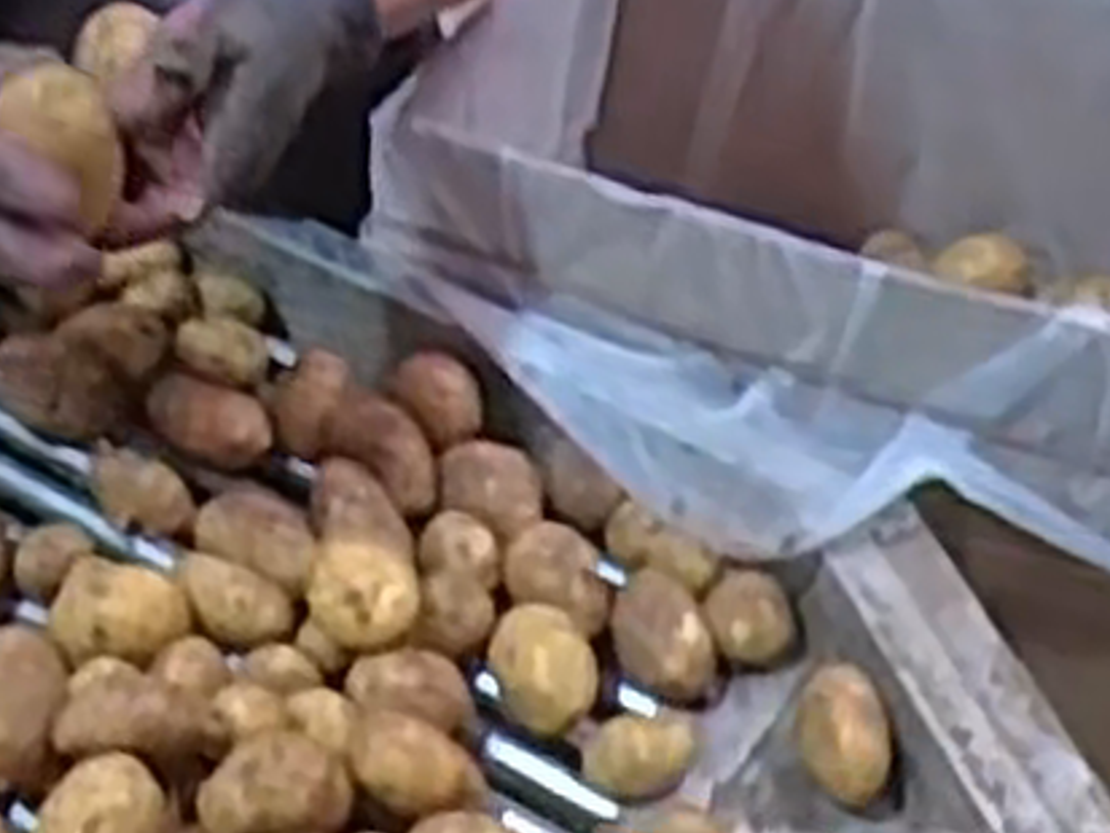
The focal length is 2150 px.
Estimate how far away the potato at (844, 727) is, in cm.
86.4
